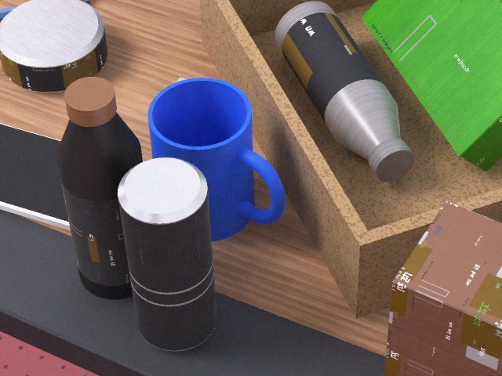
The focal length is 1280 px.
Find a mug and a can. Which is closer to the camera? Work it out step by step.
Mug: pixel (220, 163), depth ≈ 84.5 cm
Can: pixel (169, 252), depth ≈ 75.8 cm
Depths: 75.8 < 84.5
Answer: can
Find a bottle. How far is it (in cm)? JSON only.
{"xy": [96, 184], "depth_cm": 78.2}
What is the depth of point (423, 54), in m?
0.959
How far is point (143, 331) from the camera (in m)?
0.832
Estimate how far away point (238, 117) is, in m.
0.884
